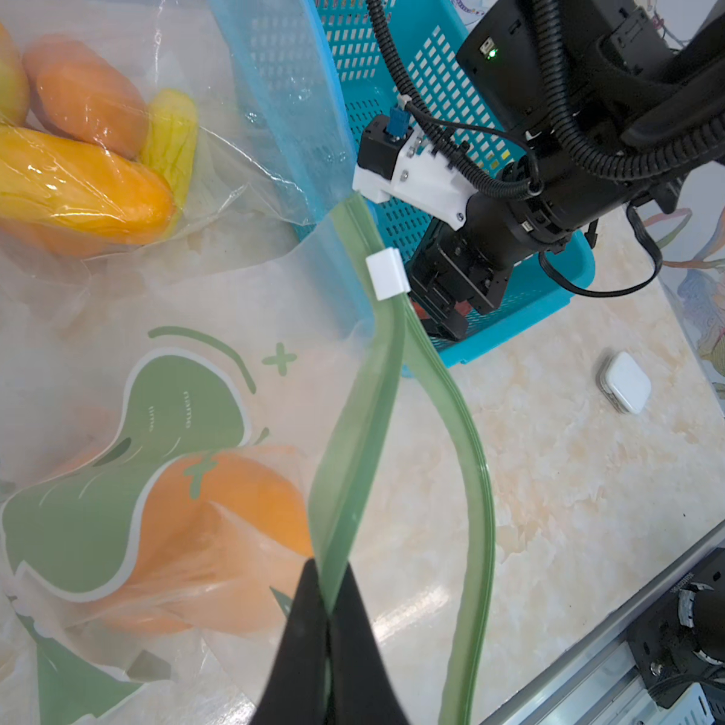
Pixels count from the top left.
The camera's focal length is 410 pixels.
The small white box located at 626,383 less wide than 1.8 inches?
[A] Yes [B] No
B
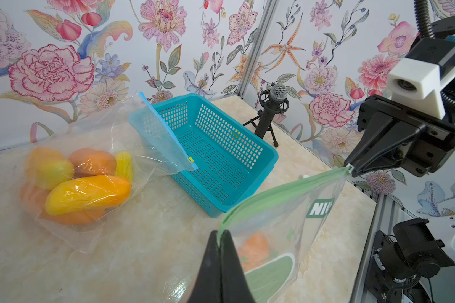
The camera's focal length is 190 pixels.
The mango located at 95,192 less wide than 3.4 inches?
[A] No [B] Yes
B
